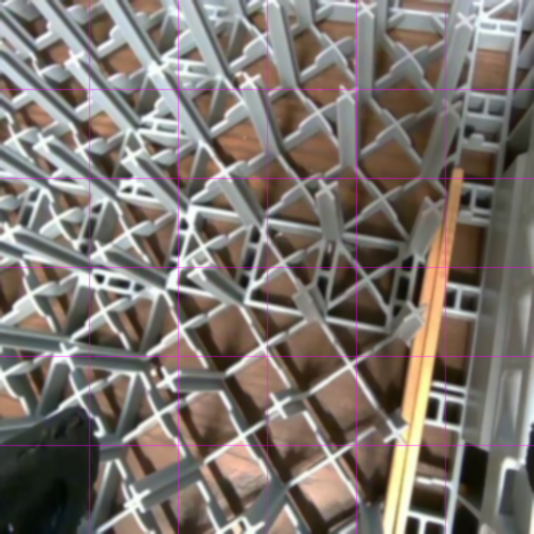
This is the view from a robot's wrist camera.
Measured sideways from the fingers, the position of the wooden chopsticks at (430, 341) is 3 in right.
